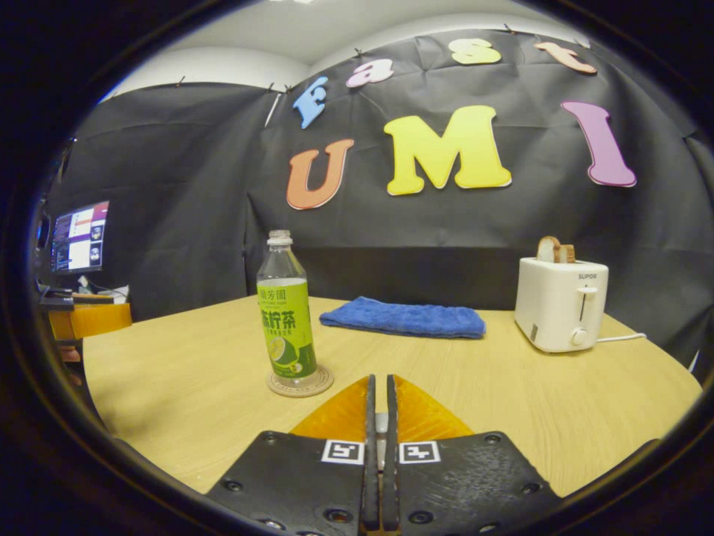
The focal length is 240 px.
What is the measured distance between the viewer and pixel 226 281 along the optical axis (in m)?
0.985

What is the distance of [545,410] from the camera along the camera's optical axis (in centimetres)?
14.5

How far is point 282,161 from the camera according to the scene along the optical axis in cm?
95.4

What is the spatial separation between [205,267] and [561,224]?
1.265 m

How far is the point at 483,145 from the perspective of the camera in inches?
19.38

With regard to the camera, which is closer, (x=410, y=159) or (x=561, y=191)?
(x=561, y=191)

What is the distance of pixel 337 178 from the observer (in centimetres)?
77.4

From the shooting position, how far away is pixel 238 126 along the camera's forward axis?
0.948 meters

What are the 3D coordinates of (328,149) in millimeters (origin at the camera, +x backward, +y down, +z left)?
(-806, -517, 123)

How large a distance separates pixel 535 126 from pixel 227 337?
3.115ft

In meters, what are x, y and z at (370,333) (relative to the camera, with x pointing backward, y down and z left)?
(-0.459, 0.148, -0.026)

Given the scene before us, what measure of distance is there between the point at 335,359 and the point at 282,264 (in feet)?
0.657

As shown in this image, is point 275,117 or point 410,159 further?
point 275,117

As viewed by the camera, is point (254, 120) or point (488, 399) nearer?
point (488, 399)

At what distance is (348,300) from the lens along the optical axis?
76.4 centimetres

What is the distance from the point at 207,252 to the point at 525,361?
3.784ft

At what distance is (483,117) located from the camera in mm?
476

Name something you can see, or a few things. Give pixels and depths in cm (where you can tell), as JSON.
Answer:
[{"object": "round coaster", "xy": [302, 391], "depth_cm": 24.8}, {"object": "green-labelled water bottle", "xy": [286, 320]}, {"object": "white toaster", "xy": [562, 304], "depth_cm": 24.7}, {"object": "folded blue cloth", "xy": [404, 318], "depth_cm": 47.3}]
